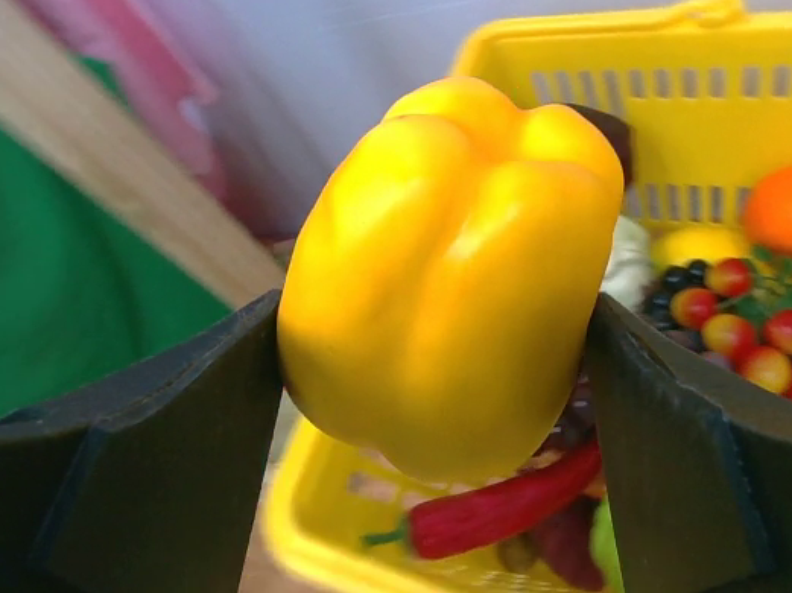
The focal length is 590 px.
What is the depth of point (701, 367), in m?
0.096
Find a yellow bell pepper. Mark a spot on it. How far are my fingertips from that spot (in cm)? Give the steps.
Where the fingertips would meet: at (438, 308), depth ≈ 14.9 cm
Yellow bell pepper: at (453, 250), depth ≈ 10.7 cm
Forward = object depth - fingertip depth = 10.7 - 14.9 = -4.2 cm
Right of the fingertips ≈ 0.5 cm
Down from the fingertips ≈ -1.6 cm
Straight-line distance = √(forward² + right² + down²) = √((-4.2)² + 0.5² + (-1.6)²) = 4.5 cm
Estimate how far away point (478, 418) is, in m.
0.120
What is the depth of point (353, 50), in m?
0.468
